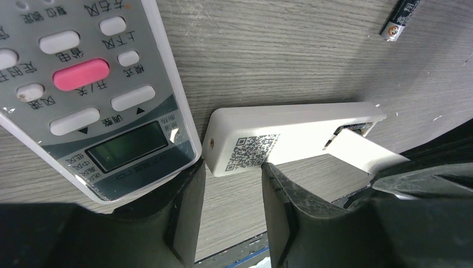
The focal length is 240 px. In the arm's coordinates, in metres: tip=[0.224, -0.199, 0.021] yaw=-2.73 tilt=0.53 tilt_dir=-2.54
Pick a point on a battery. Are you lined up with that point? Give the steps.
Battery: at (388, 33)
Going straight down, the gripper lands at: (231, 164)
Error right in the picture ≈ 0.112 m
Error up in the picture ≈ 0.059 m
Picture right, in the arm's axes = (cos(yaw), sin(yaw)) = (cos(-2.73), sin(-2.73)) = (-0.916, -0.400)
Picture up, in the arm's axes = (-sin(yaw), cos(yaw)) = (0.400, -0.916)
Move = error right × picture right + error up × picture up = 0.112 × (-0.916, -0.400) + 0.059 × (0.400, -0.916) = (-0.079, -0.099) m
Goal = tip + move = (0.224, -0.199) + (-0.079, -0.099) = (0.145, -0.298) m
Distance to move = √((-0.079)² + (-0.099)²) = 0.127 m
Lined up (within 0.02 m)? 0.127 ≥ 0.02, so no
